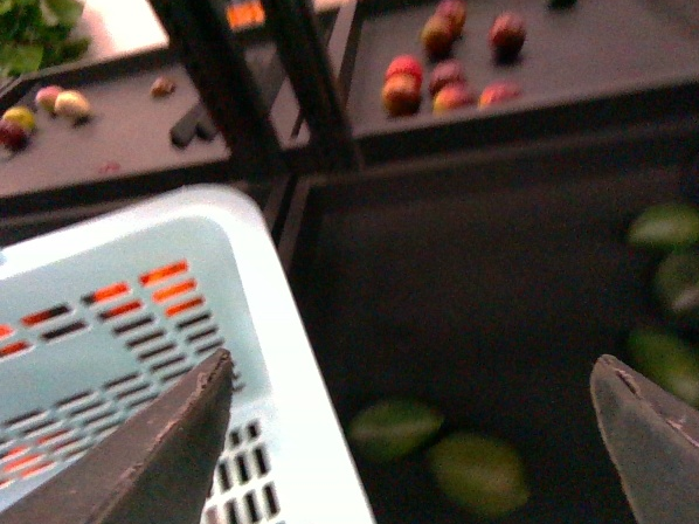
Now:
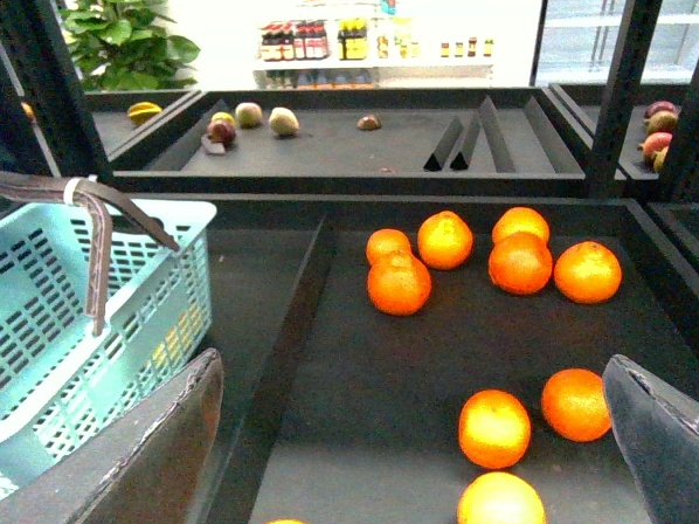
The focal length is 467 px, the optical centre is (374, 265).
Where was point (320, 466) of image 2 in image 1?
out of view
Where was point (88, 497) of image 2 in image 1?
on the gripper
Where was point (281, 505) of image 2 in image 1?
out of view
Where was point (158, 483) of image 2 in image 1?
on the gripper
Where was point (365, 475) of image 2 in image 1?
out of view
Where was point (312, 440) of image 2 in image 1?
out of view
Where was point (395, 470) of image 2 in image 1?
out of view
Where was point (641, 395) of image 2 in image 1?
on the gripper
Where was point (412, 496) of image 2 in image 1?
out of view
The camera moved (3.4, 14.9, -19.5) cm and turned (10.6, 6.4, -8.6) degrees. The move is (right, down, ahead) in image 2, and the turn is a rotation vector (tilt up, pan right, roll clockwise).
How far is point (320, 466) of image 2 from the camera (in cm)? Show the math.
Match in image 1: out of view, so can't triangulate
Depth by eye ≈ 53.1 cm
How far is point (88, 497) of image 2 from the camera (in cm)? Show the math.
Match in image 1: it moves with the camera, so can't triangulate
Depth by eye ≈ 6.1 cm
